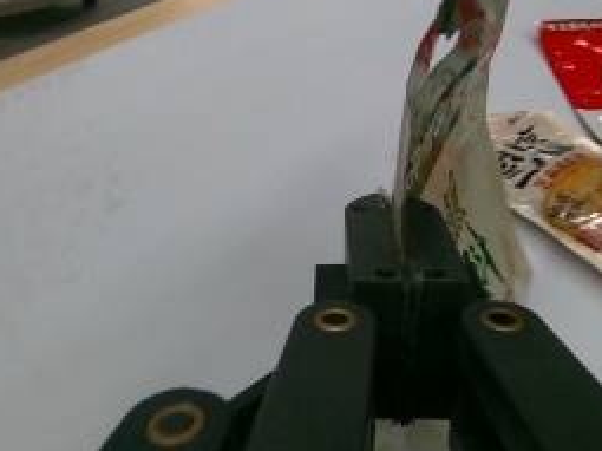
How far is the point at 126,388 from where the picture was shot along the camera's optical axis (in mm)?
251

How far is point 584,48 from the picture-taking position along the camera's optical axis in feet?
1.24

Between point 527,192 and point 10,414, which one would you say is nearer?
point 10,414

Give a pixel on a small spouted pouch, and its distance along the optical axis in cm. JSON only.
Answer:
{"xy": [563, 185], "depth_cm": 27.7}

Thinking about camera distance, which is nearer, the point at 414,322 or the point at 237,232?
the point at 414,322

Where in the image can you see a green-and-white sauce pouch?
(449, 112)

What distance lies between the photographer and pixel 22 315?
0.28 m

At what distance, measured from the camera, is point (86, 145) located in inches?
14.53

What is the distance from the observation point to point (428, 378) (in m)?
0.08

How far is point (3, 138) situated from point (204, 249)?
19.6 centimetres

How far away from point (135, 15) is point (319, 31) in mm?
207

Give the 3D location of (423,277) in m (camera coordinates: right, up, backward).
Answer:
(0.020, -0.008, -0.081)

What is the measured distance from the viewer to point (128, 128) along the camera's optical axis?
37.6cm

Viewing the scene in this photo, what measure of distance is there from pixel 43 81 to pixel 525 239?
38.4 centimetres

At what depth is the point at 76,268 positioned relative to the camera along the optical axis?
30.0cm

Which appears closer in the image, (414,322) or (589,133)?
(414,322)

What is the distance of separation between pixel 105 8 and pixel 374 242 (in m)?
1.92

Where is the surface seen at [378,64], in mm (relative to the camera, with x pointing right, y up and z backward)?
(62, 127, -396)

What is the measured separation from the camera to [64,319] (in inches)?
11.00
